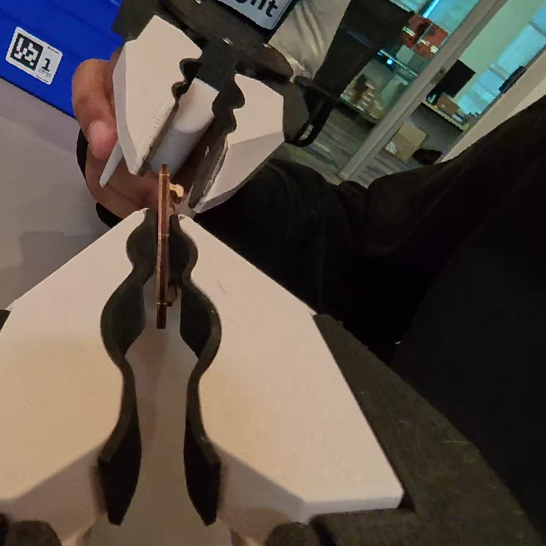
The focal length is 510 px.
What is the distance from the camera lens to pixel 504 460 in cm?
25.7

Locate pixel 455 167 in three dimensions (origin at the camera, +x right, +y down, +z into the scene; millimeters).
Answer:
(125, -78, 407)

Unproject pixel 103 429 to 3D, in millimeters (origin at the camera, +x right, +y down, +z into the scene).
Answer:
(-25, 22, 70)

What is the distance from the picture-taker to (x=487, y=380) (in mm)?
282

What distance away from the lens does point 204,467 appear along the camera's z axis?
0.075m

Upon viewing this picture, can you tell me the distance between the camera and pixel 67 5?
0.358 m

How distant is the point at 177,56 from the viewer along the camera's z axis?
19.1cm

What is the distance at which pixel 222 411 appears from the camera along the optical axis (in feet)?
0.250

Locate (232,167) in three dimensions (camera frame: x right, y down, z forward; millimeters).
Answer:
(-15, -34, 163)

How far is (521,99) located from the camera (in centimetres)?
297.2

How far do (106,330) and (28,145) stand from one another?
306 mm

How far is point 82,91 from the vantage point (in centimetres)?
21.7

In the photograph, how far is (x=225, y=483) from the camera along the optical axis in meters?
0.071
